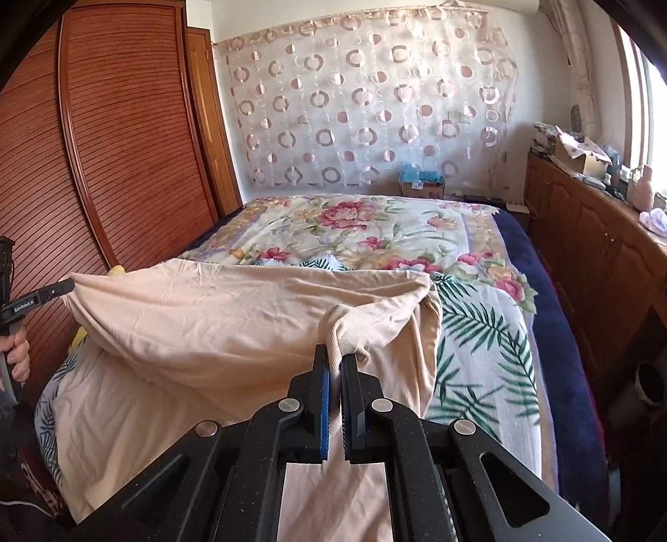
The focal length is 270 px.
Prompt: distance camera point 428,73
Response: 56.2 in

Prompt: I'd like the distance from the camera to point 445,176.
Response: 73.3 in

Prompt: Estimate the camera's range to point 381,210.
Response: 54.9 in

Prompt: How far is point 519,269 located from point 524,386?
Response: 33.1 in

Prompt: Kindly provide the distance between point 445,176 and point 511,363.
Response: 76.8 in

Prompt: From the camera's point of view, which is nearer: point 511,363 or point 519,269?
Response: point 511,363

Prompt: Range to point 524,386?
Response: 8.0 in

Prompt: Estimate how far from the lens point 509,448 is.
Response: 6.2 in

